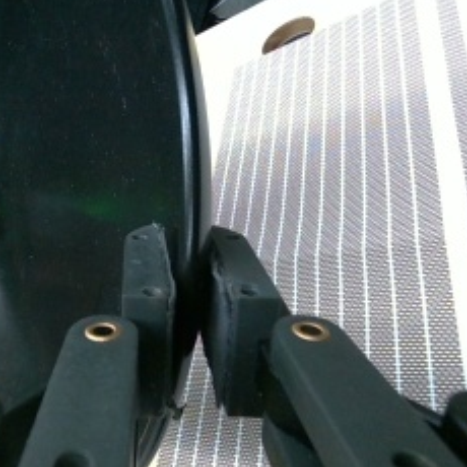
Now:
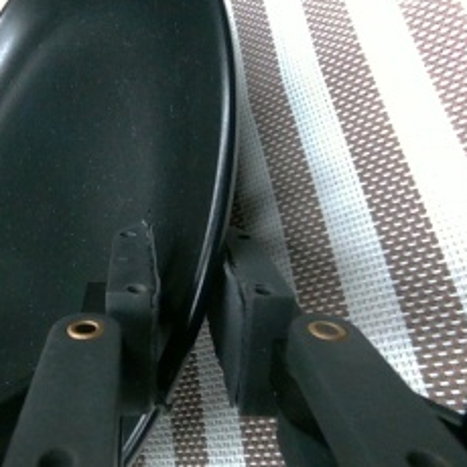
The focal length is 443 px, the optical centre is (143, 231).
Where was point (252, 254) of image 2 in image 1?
on the gripper
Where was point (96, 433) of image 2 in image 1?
on the gripper
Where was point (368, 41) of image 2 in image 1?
out of view
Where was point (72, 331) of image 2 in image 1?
on the gripper
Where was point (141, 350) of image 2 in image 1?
on the gripper
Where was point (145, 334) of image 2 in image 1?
on the gripper
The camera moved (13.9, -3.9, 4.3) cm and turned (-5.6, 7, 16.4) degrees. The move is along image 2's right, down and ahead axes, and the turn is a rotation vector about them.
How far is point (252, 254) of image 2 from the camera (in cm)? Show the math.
Same point in image 1: it moves with the camera, so can't triangulate
Estimated depth ≈ 8.4 cm
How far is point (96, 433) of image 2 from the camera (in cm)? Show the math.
Same point in image 1: it moves with the camera, so can't triangulate
Estimated depth ≈ 5.0 cm
